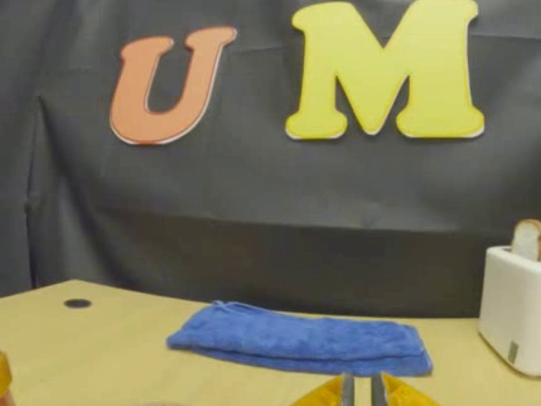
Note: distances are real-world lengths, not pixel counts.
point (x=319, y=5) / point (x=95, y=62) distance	592 millimetres
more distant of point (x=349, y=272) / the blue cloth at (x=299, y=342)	Point (x=349, y=272)
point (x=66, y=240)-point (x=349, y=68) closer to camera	Point (x=349, y=68)
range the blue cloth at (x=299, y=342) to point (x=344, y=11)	656 millimetres
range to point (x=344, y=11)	691 millimetres
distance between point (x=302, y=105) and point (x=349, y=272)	343 millimetres
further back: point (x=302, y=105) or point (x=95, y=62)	Point (x=95, y=62)
